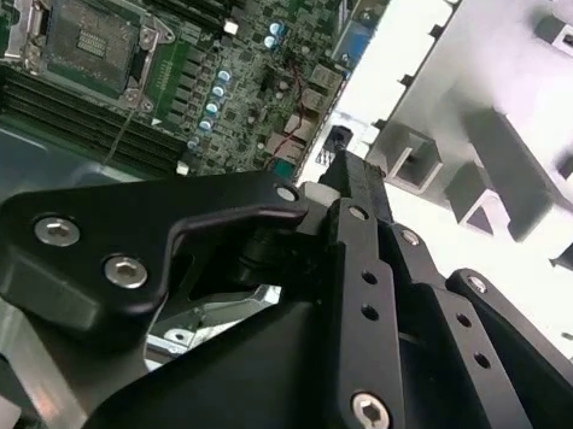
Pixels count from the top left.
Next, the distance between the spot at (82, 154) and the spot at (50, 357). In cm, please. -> 35.0 centimetres
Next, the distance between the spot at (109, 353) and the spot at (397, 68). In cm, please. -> 14.6 centimetres
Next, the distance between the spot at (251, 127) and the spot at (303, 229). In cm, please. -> 26.1 centimetres
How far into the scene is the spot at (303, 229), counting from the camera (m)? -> 0.111 metres
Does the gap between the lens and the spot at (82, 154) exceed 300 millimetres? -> Yes
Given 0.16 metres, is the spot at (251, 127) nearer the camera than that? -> No
